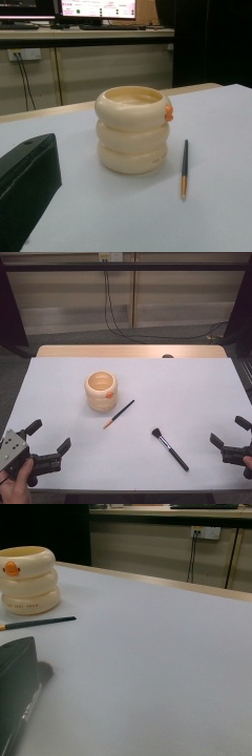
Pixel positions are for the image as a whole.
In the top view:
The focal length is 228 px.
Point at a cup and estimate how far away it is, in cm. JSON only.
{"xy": [132, 129], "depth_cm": 27.5}
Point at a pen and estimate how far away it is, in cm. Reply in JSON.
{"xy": [184, 167], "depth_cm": 32.3}
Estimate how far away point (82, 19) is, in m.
1.741
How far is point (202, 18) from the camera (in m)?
1.467
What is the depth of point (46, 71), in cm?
144.3
